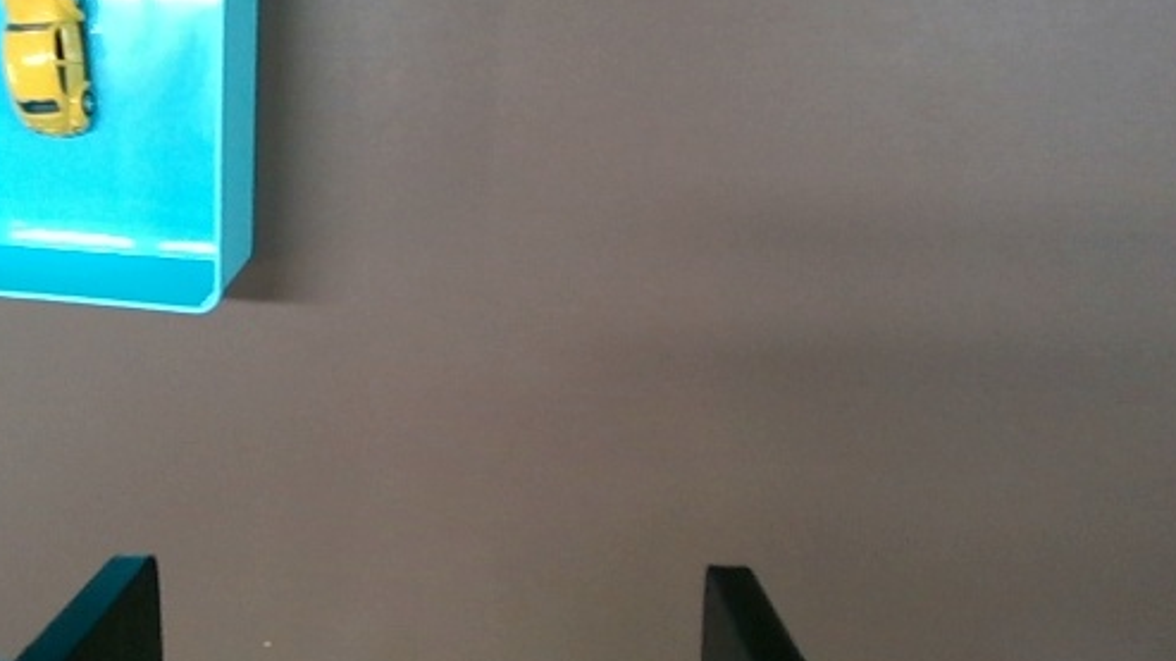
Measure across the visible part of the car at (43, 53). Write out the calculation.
True size: about 4.8 cm
Edges: (3, 57), (83, 50)
Size in pixels = sqrt((83 - 3)^2 + (57 - 50)^2) = 80 px
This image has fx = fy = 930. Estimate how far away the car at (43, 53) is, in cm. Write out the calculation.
Depth = focal length * true size / size in pixels = 930 * 4.8 / 80 = 55.8 cm
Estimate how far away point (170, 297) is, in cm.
56.6
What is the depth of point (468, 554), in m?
0.69
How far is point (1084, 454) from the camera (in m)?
0.66
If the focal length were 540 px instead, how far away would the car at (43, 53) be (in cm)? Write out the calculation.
Depth = focal length * true size / size in pixels = 540 * 4.8 / 80 = 32.4 cm
